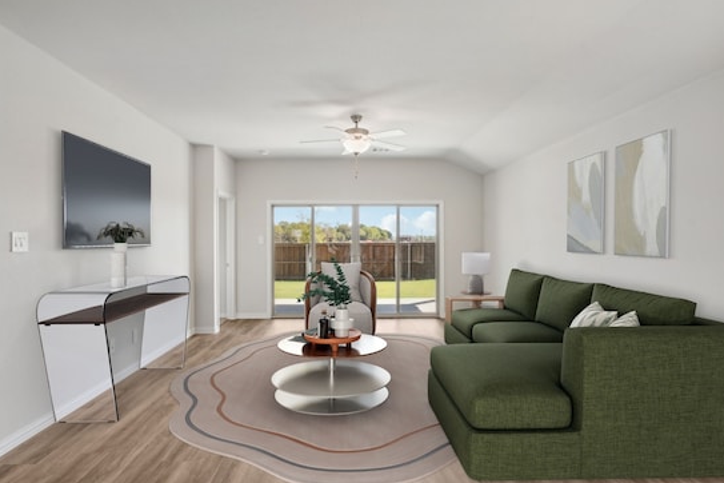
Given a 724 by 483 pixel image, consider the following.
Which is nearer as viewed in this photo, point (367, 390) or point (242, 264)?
point (367, 390)

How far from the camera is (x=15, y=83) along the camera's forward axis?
2947 millimetres

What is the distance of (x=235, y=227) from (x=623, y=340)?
597cm

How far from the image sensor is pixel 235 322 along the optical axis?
7.07 m

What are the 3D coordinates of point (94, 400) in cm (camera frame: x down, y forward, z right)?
(127, 373, -213)

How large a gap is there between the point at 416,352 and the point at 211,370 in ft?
7.13

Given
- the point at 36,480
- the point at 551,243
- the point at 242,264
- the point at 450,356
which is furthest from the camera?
the point at 242,264

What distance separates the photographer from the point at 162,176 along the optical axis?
5.24m

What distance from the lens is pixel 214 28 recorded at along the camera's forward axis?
112 inches

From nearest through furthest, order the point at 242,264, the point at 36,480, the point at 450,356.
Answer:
the point at 36,480, the point at 450,356, the point at 242,264

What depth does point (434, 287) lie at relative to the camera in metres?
7.61

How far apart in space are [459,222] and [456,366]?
15.6 feet

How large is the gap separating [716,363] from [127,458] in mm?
3262

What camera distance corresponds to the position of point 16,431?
2.91 meters

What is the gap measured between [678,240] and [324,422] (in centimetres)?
270

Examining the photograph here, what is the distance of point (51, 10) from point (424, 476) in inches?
128

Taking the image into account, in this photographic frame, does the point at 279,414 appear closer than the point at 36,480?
No

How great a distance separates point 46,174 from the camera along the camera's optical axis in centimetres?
322

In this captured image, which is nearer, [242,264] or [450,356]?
[450,356]

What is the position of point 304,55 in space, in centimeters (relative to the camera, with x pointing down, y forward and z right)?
(-128, 327, -40)

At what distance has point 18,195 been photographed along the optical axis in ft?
9.70

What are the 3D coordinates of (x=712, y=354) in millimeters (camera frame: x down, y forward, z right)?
(581, 2432, 1806)

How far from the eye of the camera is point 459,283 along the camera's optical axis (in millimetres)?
7460
